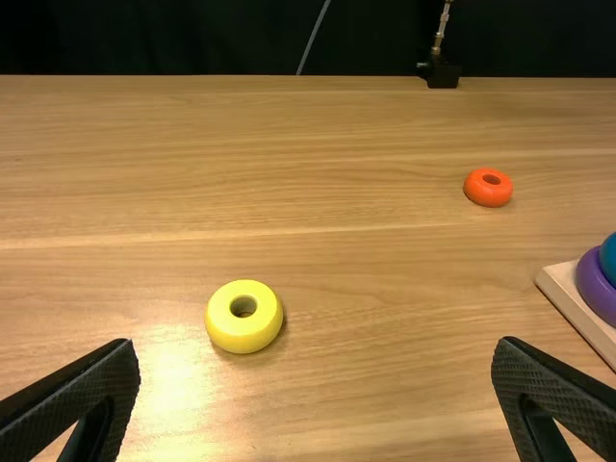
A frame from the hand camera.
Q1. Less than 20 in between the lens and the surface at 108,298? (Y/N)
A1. Y.

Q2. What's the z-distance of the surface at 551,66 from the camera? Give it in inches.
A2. 24.8 in.

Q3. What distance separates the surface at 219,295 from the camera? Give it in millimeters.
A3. 236 mm.

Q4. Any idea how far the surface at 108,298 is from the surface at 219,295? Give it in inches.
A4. 3.3 in.

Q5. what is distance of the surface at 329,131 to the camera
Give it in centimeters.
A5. 44.8 cm.

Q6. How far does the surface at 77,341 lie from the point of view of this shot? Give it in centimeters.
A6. 23.0 cm.

